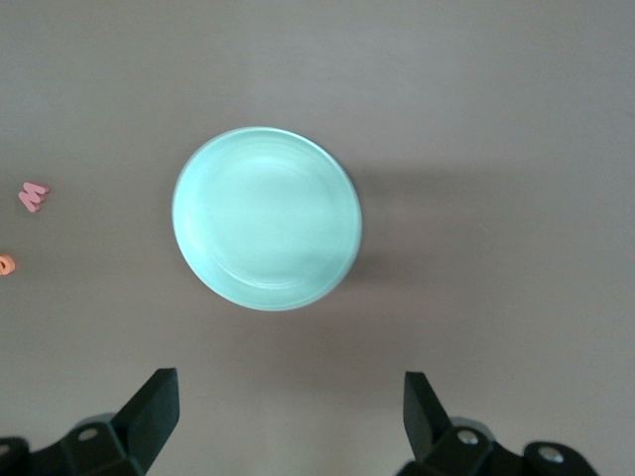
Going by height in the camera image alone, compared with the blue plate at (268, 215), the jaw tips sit lower.
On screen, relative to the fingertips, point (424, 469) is lower.
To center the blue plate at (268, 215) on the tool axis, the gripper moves 0.043 m to the left and 0.056 m up.
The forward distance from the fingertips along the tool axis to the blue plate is 0.265 m.
